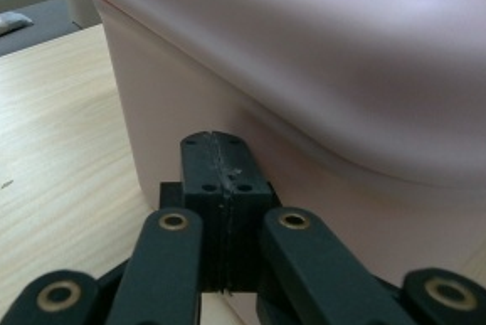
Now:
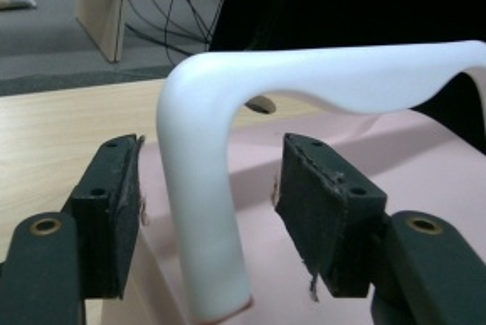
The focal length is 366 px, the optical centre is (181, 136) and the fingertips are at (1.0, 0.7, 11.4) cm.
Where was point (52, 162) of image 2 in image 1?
[60, 91]
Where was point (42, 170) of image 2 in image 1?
[51, 100]
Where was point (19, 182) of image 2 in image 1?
[32, 113]
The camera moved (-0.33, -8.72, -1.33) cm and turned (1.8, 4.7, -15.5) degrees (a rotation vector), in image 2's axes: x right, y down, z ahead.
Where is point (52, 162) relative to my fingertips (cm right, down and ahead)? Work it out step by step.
Match in image 1: (60, 91)
Lens distortion: small
Without the rotation = (60, 91) rotated by (-1.8, -4.7, 15.5) degrees = (42, 66)
Parallax in y = 66 − 162 = -96 px
Pixels from centre = 66 − 136 = -70 px
Depth = (focal length × move down − pixels from centre × move ahead) ÷ parallax = (366 × (-8.72) − (-70) × (-1.33)) ÷ (-96) = (-3191.52 − 93.1) ÷ (-96) = -3284.62 ÷ (-96) = 34.2 cm
Right of the camera = (x − centre x) × depth ÷ focal length = (52 − 181) × 34.2 ÷ 366 = -12.1 cm
Down from the camera = (y − centre y) × depth ÷ focal length = (162 − 136) × 34.2 ÷ 366 = 2.4 cm
Offset = (right, down, depth) − fingertips = (-12.1, 2.4, 34.2) − (1.0, 0.7, 11.4) = (-13.1, 1.7, 22.8) cm
Would the fingertips close on that exact spot? no
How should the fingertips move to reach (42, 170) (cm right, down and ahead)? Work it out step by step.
Match in image 1: (51, 100)
Lens distortion: small
Without the rotation = (51, 100) rotated by (-1.8, -4.7, 15.5) degrees = (31, 72)
Parallax in y = 72 − 170 = -98 px
Pixels from centre = 72 − 136 = -64 px
Depth = (focal length × move down − pixels from centre × move ahead) ÷ parallax = (366 × (-8.72) − (-64) × (-1.33)) ÷ (-98) = (-3191.52 − 85.12) ÷ (-98) = -3276.64 ÷ (-98) = 33.4 cm
Right of the camera = (x − centre x) × depth ÷ focal length = (42 − 181) × 33.4 ÷ 366 = -12.7 cm
Down from the camera = (y − centre y) × depth ÷ focal length = (170 − 136) × 33.4 ÷ 366 = 3.1 cm
Offset = (right, down, depth) − fingertips = (-12.7, 3.1, 33.4) − (1.0, 0.7, 11.4) = (-13.7, 2.4, 22.0) cm
Would the fingertips close on that exact spot? no
